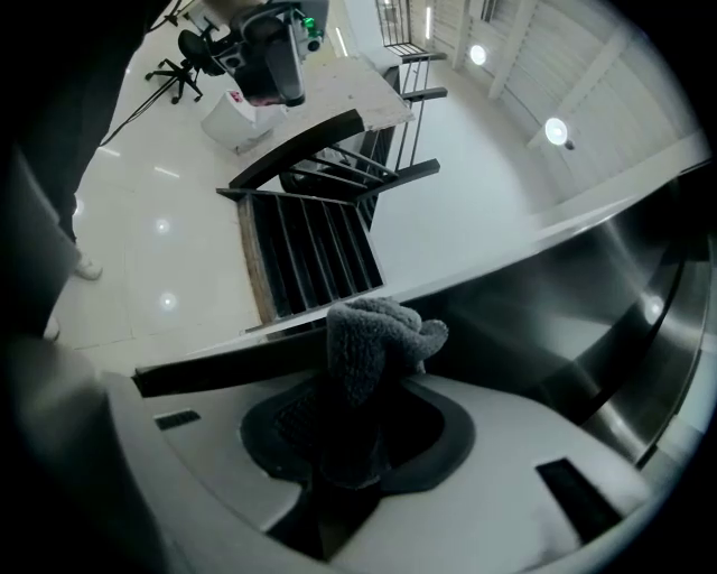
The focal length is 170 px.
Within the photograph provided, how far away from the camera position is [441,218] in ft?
9.37

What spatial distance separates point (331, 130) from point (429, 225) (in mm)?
2412

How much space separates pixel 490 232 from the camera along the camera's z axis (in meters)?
2.64

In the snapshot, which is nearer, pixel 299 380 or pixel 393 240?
pixel 299 380

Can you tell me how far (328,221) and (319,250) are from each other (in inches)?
14.47

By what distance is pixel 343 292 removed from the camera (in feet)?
5.81

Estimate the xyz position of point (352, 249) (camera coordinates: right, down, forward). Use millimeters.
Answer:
(-77, -376, 1988)

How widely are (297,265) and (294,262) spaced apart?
2.15 inches

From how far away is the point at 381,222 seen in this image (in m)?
3.14

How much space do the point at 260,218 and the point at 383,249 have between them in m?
2.22

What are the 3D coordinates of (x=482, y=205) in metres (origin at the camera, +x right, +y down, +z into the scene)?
(2.381, -1.451, 2.672)

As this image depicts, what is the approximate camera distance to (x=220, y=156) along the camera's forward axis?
1181mm

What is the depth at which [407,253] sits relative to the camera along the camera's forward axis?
3001 mm

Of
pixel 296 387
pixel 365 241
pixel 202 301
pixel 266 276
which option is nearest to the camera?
pixel 296 387

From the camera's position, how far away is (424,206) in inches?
115.68

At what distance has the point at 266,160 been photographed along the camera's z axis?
1155 mm

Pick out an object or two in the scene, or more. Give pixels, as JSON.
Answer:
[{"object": "grey cloth", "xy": [375, 335]}]

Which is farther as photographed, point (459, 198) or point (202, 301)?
point (459, 198)
